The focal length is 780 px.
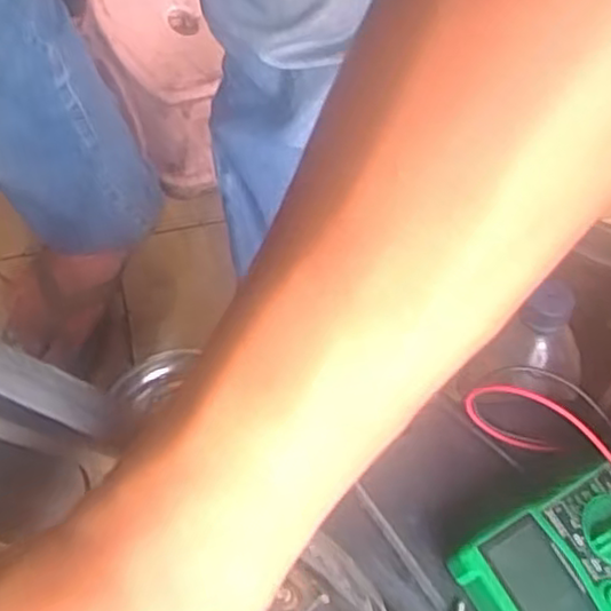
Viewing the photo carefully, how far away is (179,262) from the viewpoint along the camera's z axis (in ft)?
2.989

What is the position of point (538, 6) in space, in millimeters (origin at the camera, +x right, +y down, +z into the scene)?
(40, -52, 132)

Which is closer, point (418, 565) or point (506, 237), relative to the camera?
point (506, 237)

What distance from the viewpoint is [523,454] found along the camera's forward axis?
468mm

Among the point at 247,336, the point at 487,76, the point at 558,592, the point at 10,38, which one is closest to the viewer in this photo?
the point at 487,76

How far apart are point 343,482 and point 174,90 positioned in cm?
71.6

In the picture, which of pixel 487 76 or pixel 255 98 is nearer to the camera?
pixel 487 76

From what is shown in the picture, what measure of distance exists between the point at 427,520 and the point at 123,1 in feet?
2.458

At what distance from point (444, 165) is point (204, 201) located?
0.805m

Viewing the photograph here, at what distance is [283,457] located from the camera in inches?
7.44

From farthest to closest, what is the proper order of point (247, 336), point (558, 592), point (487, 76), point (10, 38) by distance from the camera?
point (10, 38)
point (558, 592)
point (247, 336)
point (487, 76)

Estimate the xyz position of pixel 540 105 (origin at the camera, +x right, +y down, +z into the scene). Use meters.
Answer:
(0.042, -0.036, 0.137)

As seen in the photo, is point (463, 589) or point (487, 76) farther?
point (463, 589)

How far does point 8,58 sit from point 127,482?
41.7 cm

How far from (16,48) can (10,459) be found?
1.138 feet

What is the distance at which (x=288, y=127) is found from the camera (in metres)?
0.500

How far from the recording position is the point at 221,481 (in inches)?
7.45

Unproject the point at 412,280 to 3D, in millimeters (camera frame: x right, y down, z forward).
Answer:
(22, -5, 163)

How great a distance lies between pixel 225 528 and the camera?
0.642 ft

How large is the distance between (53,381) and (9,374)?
0.013 metres

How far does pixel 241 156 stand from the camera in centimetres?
55.8

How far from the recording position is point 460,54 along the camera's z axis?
142 mm

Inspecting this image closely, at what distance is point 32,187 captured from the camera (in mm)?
678
